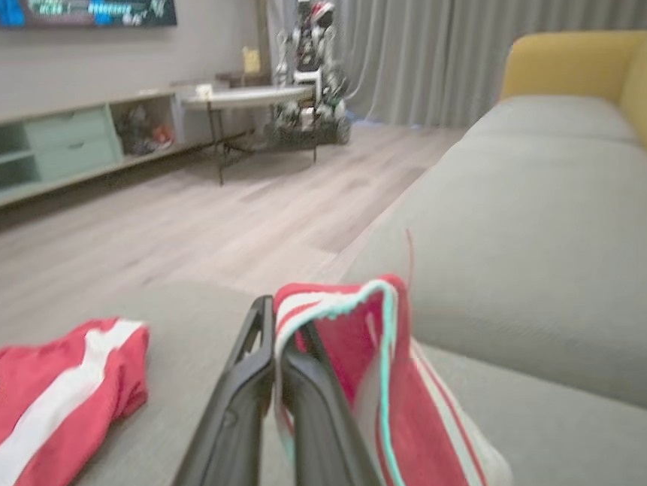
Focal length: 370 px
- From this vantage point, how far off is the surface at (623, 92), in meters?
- Approximately 2.15 m
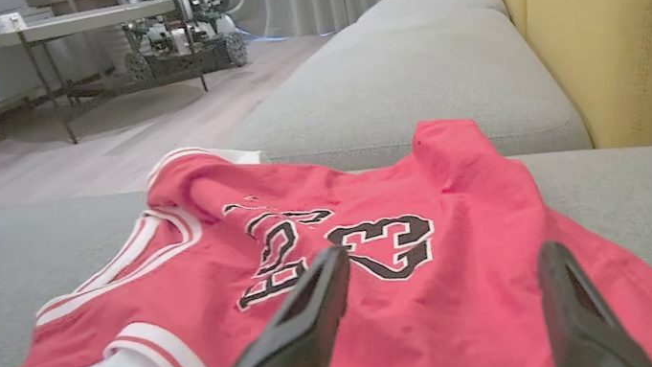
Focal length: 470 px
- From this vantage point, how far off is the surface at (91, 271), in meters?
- Approximately 0.40 m
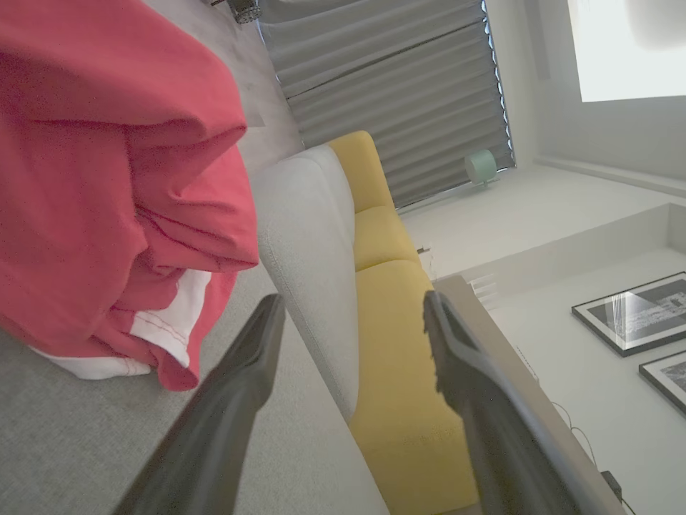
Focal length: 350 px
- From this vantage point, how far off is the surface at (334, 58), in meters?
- Approximately 3.43 m
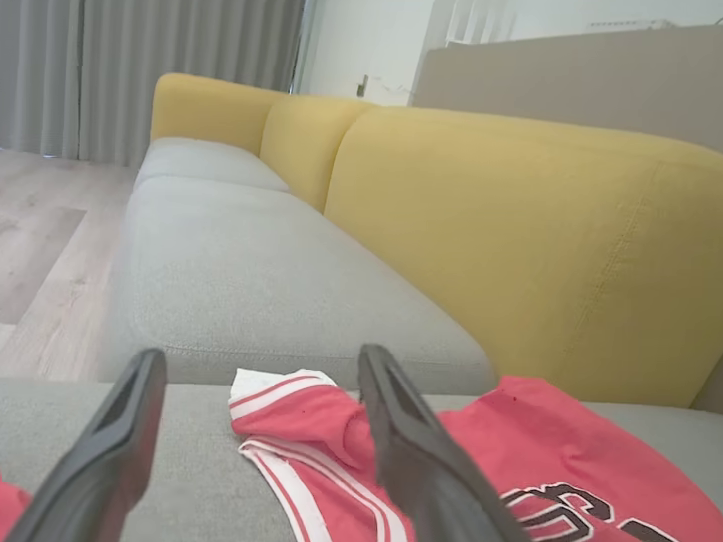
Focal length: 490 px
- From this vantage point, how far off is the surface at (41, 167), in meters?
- Approximately 2.69 m
